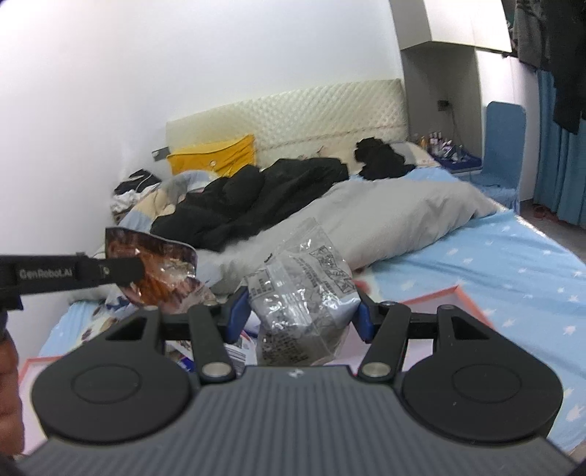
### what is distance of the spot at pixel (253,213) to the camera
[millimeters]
It's about 890 mm away.

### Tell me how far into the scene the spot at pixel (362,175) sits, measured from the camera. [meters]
The camera is 1.459 m from the spot at pixel (362,175).

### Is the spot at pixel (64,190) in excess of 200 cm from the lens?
no

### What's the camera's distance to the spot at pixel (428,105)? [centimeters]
Approximately 181.7 cm.

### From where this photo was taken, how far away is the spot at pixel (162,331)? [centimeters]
Roughly 7.8 cm from the viewpoint.

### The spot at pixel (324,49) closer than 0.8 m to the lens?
no

